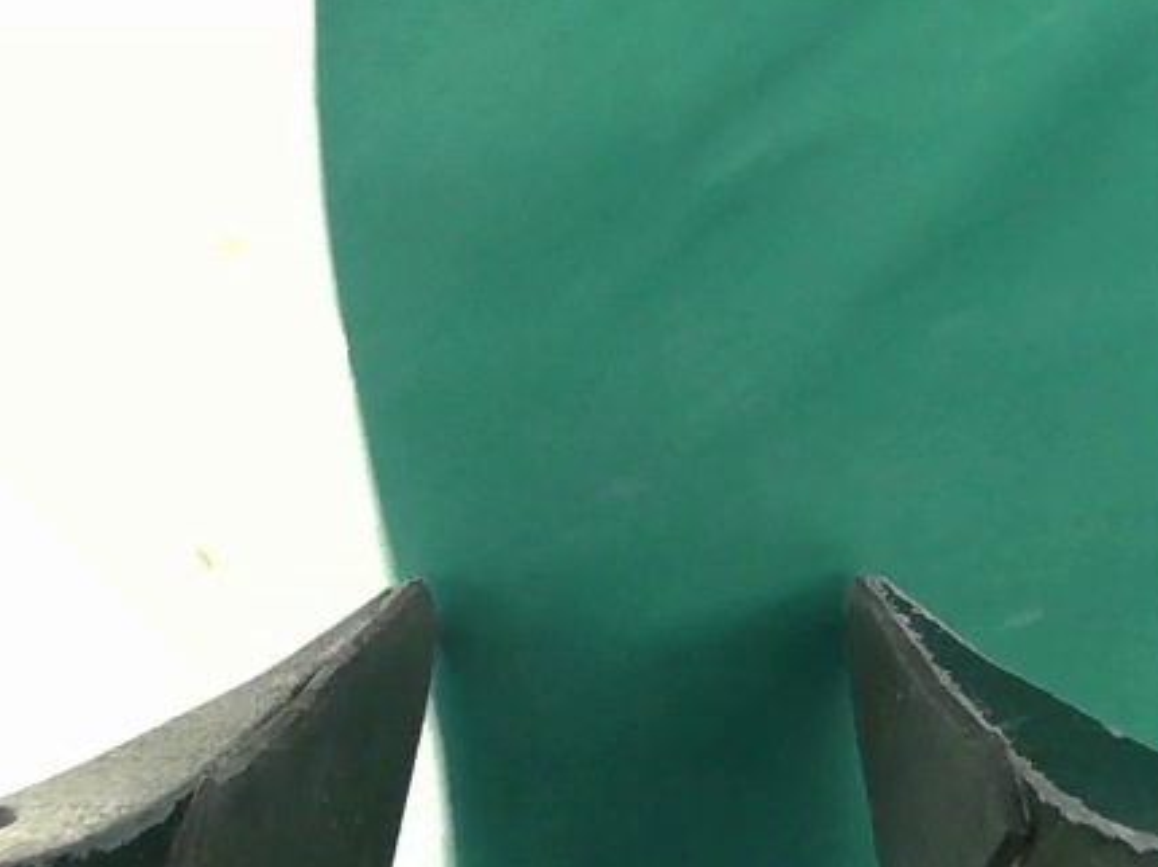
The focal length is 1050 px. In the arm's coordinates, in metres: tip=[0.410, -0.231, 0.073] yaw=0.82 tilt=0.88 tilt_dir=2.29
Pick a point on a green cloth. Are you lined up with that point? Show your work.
Green cloth: at (898, 254)
Spot straight below the gripper: (626, 573)
Gap right in the image ≈ 0.048 m
Gap up in the image ≈ 0.056 m
Image right, in the arm's axes = (cos(yaw), sin(yaw)) = (cos(0.82), sin(0.82)) = (0.682, 0.731)
Image up, in the arm's axes = (-sin(yaw), cos(yaw)) = (-0.731, 0.682)
Move = gap right · image right + gap up · image up = 0.048 · (0.682, 0.731) + 0.056 · (-0.731, 0.682) = (-0.008, 0.073) m
Target = tip + move = (0.410, -0.231) + (-0.008, 0.073) = (0.402, -0.158) m
Distance to move = √((-0.008)² + 0.073²) = 0.073 m
Lined up (within 0.02 m)? 0.073 ≥ 0.02, so no
